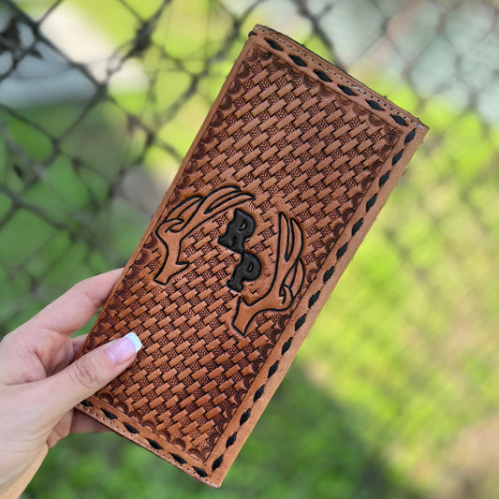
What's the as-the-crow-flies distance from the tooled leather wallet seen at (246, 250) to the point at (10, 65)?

roughly 0.139m

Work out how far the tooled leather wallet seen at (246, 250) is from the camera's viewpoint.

roughly 0.333m

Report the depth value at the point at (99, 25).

roughly 0.373m

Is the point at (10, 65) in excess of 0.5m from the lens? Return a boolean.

false

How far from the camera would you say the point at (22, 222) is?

roughly 0.393m

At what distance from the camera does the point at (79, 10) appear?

roughly 0.370m

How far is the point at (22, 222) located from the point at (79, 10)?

roughly 0.105m

